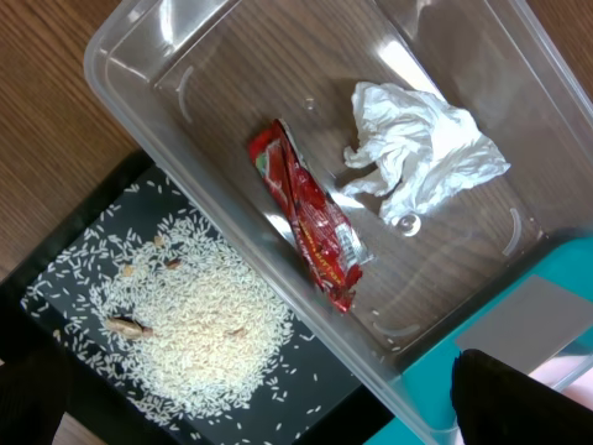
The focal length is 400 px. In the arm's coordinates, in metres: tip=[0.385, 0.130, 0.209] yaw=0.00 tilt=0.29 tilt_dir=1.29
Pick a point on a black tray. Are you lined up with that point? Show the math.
Black tray: at (12, 334)
Where the gripper would land: (244, 246)
Error right in the picture ≈ -0.168 m
Error up in the picture ≈ -0.085 m
Picture right, in the arm's axes = (cos(yaw), sin(yaw)) = (cos(0.00), sin(0.00)) = (1.000, 0.000)
Picture up, in the arm's axes = (-sin(yaw), cos(yaw)) = (0.000, 1.000)
Move = error right × picture right + error up × picture up = -0.168 × (1.000, 0.000) + (-0.085) × (0.000, 1.000) = (-0.168, -0.085) m
Goal = tip + move = (0.385, 0.130) + (-0.168, -0.085) = (0.217, 0.045) m
Distance to move = √((-0.168)² + (-0.085)²) = 0.188 m
Lined up (within 0.02 m)? 0.188 ≥ 0.02, so no
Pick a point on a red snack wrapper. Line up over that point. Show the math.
Red snack wrapper: at (331, 247)
Where the gripper would land: (244, 246)
Error right in the picture ≈ 0.064 m
Error up in the picture ≈ -0.017 m
Picture right, in the arm's axes = (cos(yaw), sin(yaw)) = (cos(0.00), sin(0.00)) = (1.000, 0.000)
Picture up, in the arm's axes = (-sin(yaw), cos(yaw)) = (0.000, 1.000)
Move = error right × picture right + error up × picture up = 0.064 × (1.000, 0.000) + (-0.017) × (0.000, 1.000) = (0.064, -0.017) m
Goal = tip + move = (0.385, 0.130) + (0.064, -0.017) = (0.449, 0.113) m
Distance to move = √(0.064² + (-0.017)²) = 0.066 m
Lined up already (within 0.02 m)? 0.066 ≥ 0.02, so no
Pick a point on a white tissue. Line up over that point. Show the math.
White tissue: at (436, 158)
Where the gripper would land: (244, 246)
Error right in the picture ≈ 0.125 m
Error up in the picture ≈ 0.046 m
Picture right, in the arm's axes = (cos(yaw), sin(yaw)) = (cos(0.00), sin(0.00)) = (1.000, 0.000)
Picture up, in the arm's axes = (-sin(yaw), cos(yaw)) = (0.000, 1.000)
Move = error right × picture right + error up × picture up = 0.125 × (1.000, 0.000) + 0.046 × (0.000, 1.000) = (0.125, 0.046) m
Goal = tip + move = (0.385, 0.130) + (0.125, 0.046) = (0.510, 0.176) m
Distance to move = √(0.125² + 0.046²) = 0.133 m
Lined up already (within 0.02 m)? 0.133 ≥ 0.02, so no
